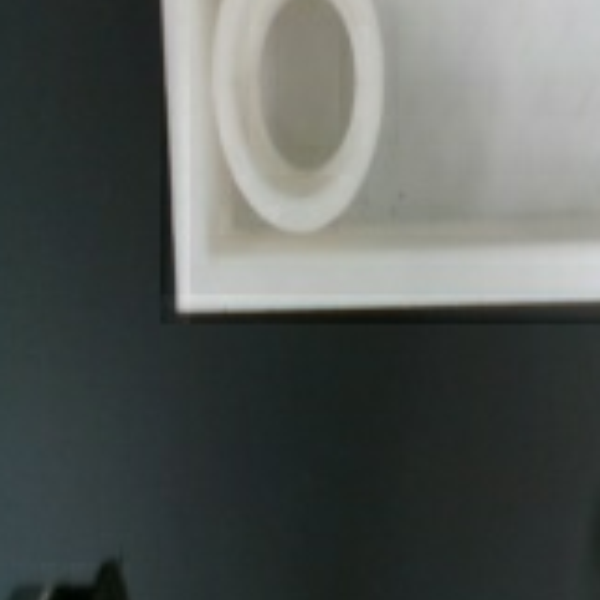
Query: Straight-line distance, the point at (x=322, y=203) to the point at (x=452, y=434)? Give it in centimetres.
Result: 5.9
Query: Straight-line distance, the point at (x=177, y=102) to the point at (x=184, y=322)? Give it in centimetres.
Result: 4.7
Query: Straight-line distance, the point at (x=363, y=355) to the point at (x=564, y=184)? Give it in centimetres.
Result: 5.4
